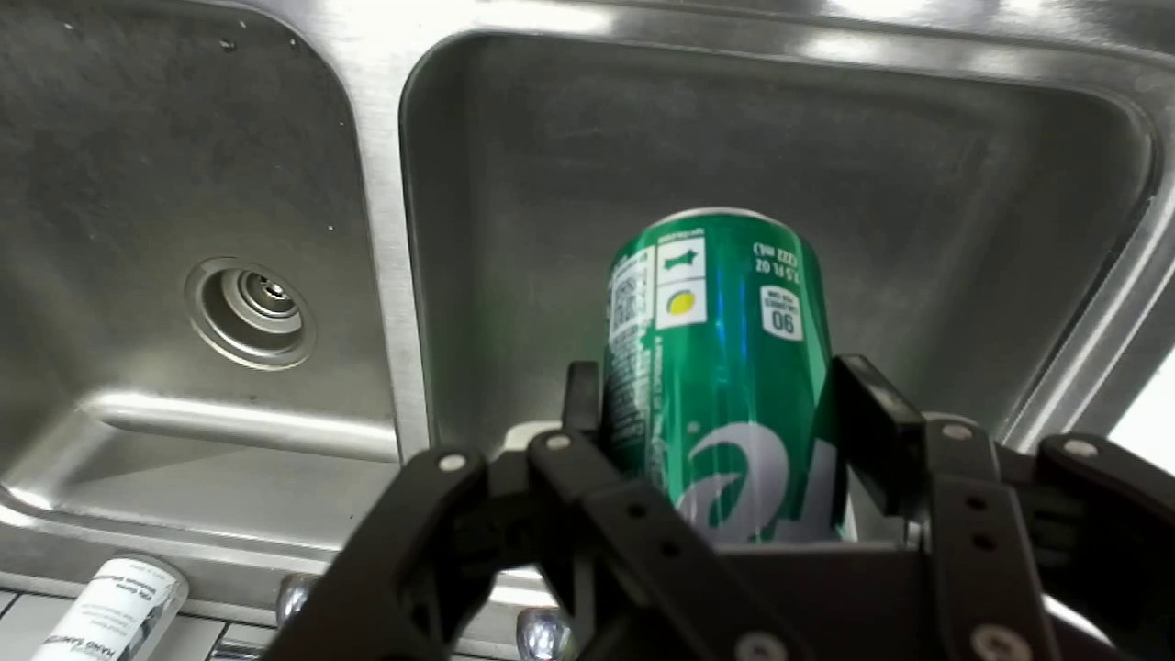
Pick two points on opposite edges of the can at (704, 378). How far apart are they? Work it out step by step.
True span: about 5.0 cm
Edges: (604, 386), (828, 370)
Span in the image = sqrt((828 - 604)^2 + (386 - 370)^2) = 225 px
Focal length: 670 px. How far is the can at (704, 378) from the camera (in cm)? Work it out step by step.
Depth = focal length * true span / span in the image = 670 * 5.0 / 225 = 14.9 cm
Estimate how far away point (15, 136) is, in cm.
49.2
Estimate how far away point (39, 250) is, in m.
0.545
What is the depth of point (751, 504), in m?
0.129
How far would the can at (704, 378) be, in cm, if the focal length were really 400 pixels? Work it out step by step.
Depth = focal length * true span / span in the image = 400 * 5.0 / 225 = 8.9 cm
